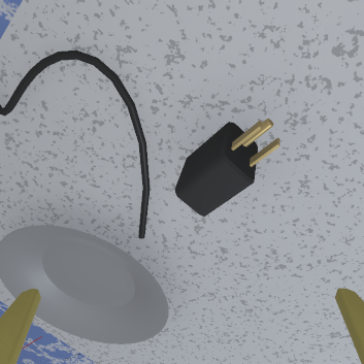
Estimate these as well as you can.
[request] Give me the depth of the plug. (Unit: inches) Just the number.
[reply] 7.0
[request] Give me the depth of the plate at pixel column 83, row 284. (Unit: inches) Just the number.
[reply] 12.7
[request] side-to-side offset of the plug from fingertips
(Unit: inches)
[reply] right 0.7
[request] Measure the sideways offset of the plate from the jaws. (Unit: inches)
[reply] left 3.4
